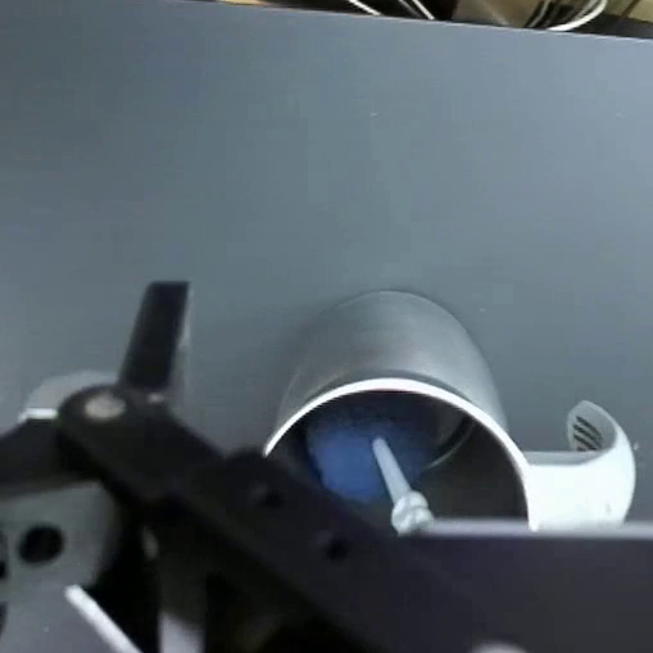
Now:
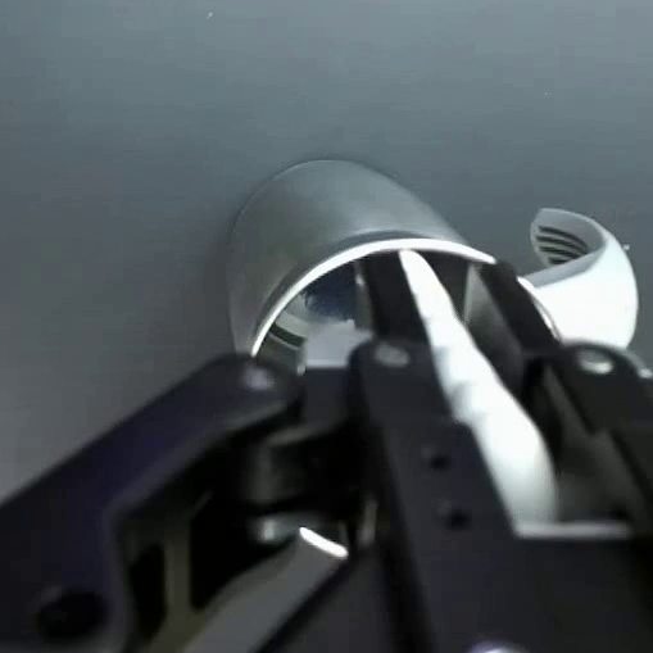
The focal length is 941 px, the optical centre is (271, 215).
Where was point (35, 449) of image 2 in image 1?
hidden
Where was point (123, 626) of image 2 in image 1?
on the gripper
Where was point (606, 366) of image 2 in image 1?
on the gripper
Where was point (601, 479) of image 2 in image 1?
on the gripper
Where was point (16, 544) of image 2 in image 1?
on the gripper
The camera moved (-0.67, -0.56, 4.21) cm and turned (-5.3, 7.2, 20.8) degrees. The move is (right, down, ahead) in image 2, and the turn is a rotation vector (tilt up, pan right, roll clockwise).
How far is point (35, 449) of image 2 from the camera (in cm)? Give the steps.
Same point in image 1: hidden, so can't triangulate
Depth ≈ 47.4 cm
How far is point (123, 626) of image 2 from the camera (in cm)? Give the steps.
Same point in image 1: it moves with the camera, so can't triangulate
Depth ≈ 8.5 cm
